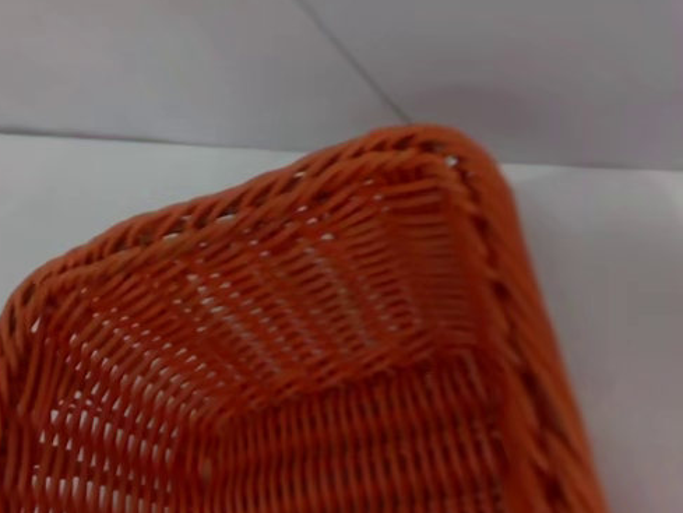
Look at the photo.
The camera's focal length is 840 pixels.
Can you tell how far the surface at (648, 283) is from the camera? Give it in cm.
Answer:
32.7 cm.
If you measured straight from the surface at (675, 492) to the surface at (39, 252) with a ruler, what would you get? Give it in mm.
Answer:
365 mm.
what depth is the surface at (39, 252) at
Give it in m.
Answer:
0.496 m.
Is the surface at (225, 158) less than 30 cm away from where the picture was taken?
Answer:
No.
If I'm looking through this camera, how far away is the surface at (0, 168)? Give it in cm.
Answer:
56.3 cm.
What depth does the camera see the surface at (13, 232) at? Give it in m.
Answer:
0.520 m.
